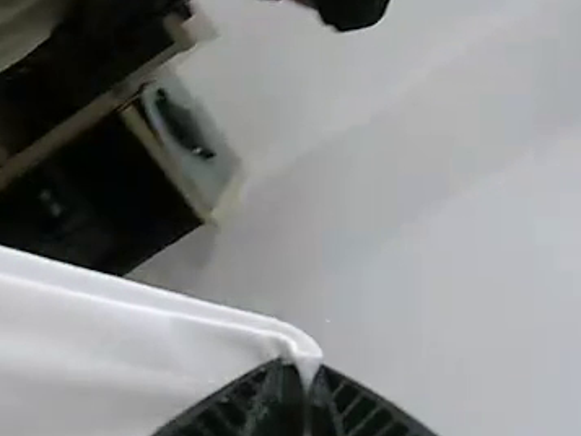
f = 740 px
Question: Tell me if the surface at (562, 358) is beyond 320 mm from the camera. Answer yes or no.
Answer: Yes.

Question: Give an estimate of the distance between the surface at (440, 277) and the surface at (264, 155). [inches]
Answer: 25.0 in.

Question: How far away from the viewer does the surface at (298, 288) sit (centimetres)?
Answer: 122.3 cm.

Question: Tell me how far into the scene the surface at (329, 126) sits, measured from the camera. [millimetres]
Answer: 1501 mm.

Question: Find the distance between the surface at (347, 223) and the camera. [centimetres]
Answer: 126.4 cm.

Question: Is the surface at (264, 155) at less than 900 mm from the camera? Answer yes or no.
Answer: No.

